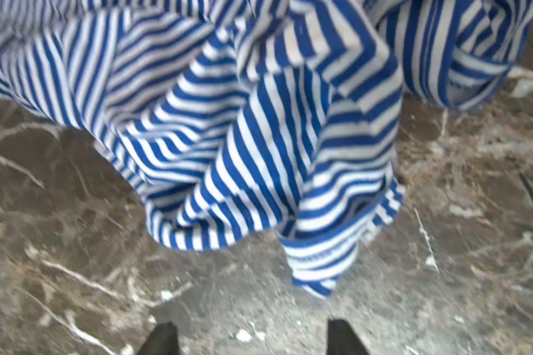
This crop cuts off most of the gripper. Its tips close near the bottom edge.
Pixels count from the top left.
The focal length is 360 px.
**how far is the hand from the striped cloth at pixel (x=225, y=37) at the finger tips**
~10.7 cm.

